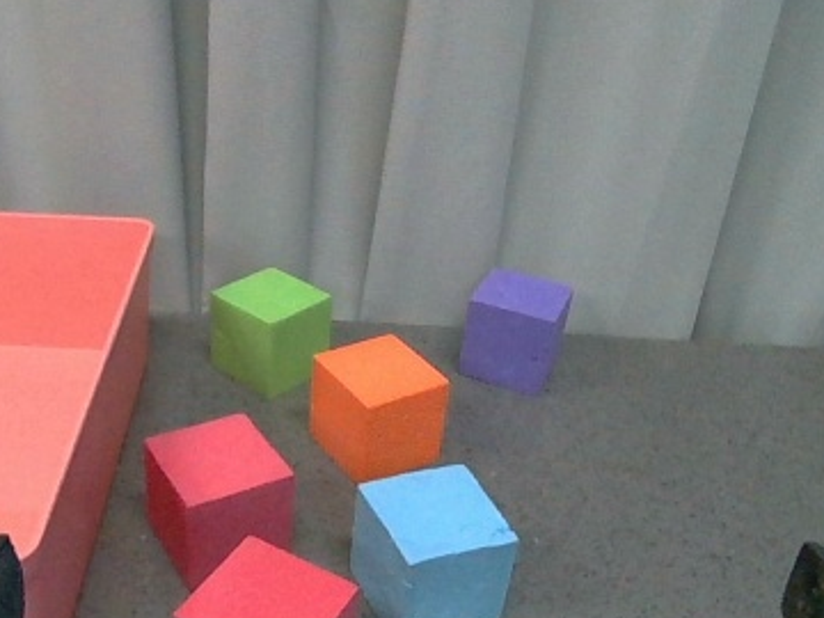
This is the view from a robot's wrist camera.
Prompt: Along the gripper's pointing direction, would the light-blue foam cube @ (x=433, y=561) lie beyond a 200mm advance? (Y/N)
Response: Y

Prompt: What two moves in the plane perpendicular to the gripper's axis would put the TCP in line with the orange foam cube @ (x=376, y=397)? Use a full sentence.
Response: The in-plane displacement from the gripper axis to the orange foam cube @ (x=376, y=397) amounts to 28mm right and 195mm down.

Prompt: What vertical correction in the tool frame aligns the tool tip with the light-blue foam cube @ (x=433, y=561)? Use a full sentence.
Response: The up/down move of the end effector in its own frame that lines it up with the light-blue foam cube @ (x=433, y=561) is 208mm down.

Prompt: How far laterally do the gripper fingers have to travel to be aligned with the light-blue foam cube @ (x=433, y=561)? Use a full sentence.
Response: The off-center distance of the light-blue foam cube @ (x=433, y=561) from the gripper centerline is 46mm right.

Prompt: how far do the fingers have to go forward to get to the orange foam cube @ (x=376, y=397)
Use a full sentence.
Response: Only counting the approach direction, the orange foam cube @ (x=376, y=397) is forward of the fingertip plane by 383mm.

